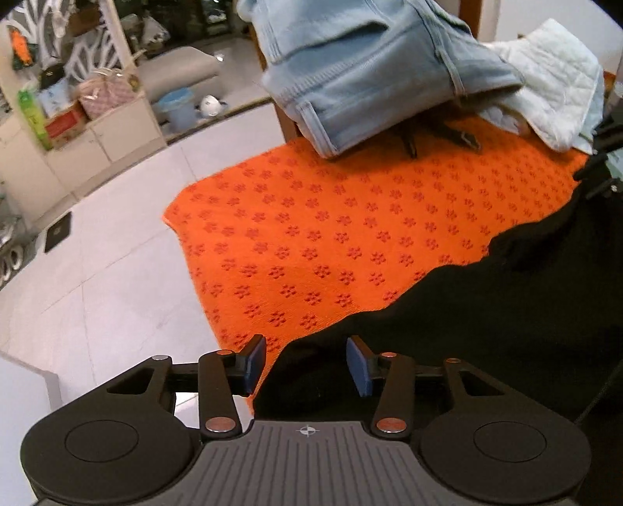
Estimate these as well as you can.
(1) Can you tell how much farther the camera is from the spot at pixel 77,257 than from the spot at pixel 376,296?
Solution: 108.5 centimeters
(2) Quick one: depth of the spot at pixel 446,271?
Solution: 18.7 centimeters
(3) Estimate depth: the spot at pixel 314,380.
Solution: 16.0 centimeters
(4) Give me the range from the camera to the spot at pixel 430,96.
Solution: 25.2 centimeters
